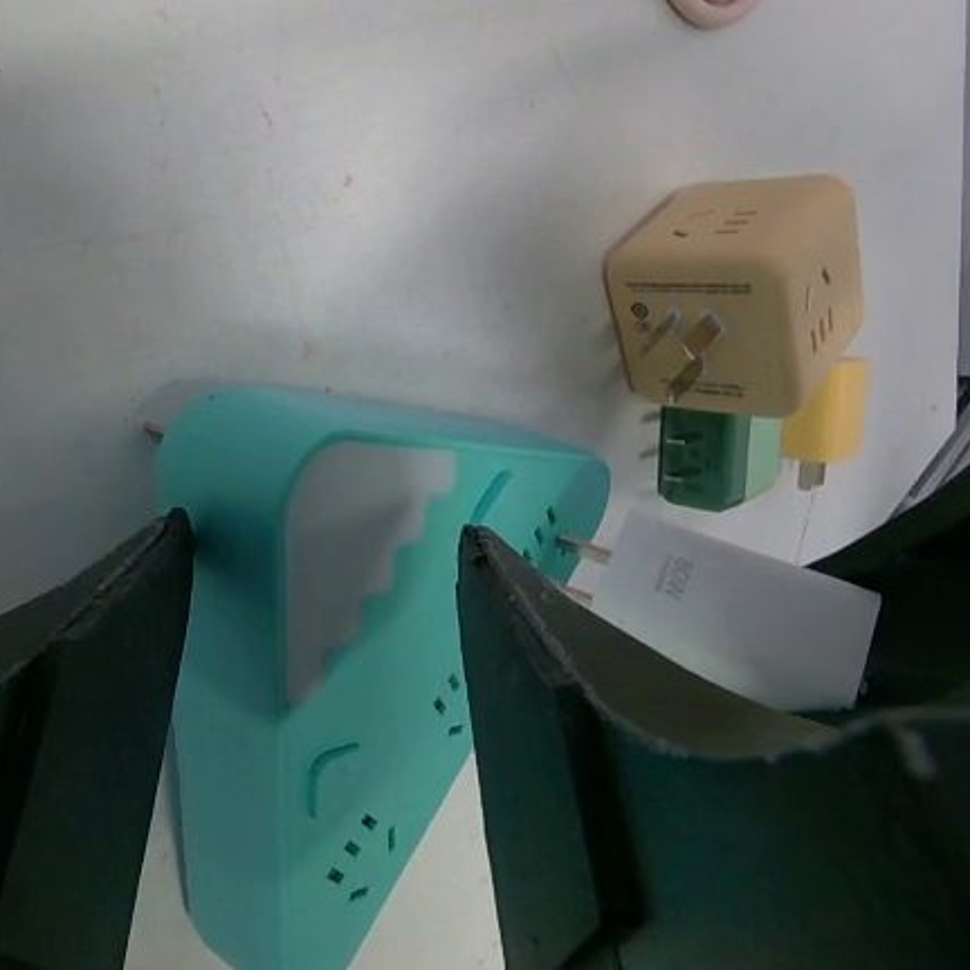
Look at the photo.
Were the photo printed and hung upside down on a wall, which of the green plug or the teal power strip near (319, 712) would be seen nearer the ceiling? the teal power strip
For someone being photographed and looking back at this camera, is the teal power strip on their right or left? right
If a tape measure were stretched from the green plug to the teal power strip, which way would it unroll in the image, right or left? left
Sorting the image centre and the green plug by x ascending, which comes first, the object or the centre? the centre
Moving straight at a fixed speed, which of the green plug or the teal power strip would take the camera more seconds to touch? the green plug
